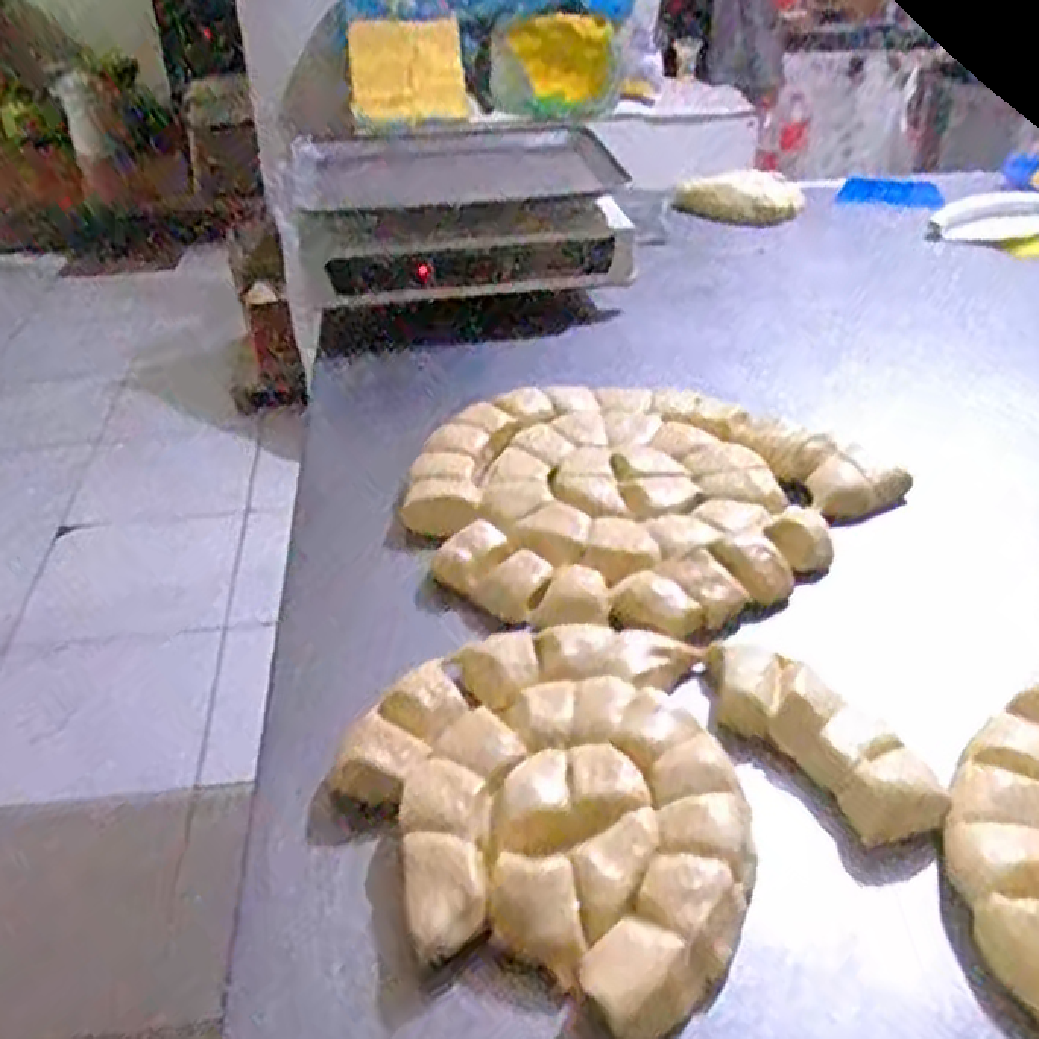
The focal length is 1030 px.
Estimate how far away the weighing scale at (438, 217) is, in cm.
106.9
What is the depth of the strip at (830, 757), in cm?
53.1
